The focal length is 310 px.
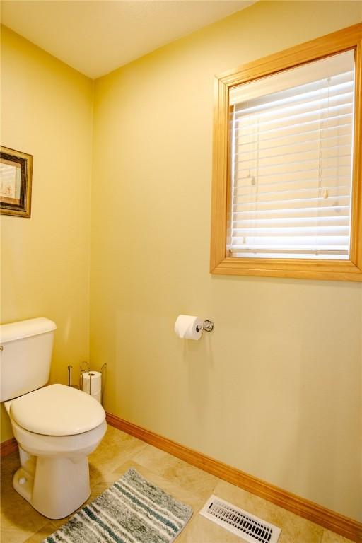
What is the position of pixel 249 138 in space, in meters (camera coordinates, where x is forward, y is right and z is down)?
(1.60, 0.36, -0.69)

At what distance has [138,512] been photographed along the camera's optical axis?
1441 millimetres

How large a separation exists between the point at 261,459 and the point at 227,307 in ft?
2.57

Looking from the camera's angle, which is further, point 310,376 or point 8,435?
point 8,435

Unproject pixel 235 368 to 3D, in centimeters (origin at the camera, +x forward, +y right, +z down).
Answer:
(163, 29, 52)

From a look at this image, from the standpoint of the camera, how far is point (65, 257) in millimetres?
2123

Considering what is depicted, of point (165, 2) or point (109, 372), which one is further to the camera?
point (109, 372)

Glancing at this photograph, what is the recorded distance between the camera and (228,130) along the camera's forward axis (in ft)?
5.32

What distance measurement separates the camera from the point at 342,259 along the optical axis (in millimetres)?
1354

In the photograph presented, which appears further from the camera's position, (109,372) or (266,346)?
(109,372)

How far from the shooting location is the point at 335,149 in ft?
4.49

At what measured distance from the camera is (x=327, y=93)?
1388 millimetres

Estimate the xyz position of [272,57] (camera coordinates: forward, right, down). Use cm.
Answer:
(147, 44, -103)

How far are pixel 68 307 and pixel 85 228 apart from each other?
589 millimetres

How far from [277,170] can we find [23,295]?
1623mm

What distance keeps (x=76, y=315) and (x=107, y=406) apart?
0.70 m

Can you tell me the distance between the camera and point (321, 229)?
4.64ft

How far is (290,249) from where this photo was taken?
1.49 m

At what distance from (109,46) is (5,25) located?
1.88 ft

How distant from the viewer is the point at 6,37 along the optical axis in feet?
5.67

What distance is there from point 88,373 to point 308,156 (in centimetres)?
188
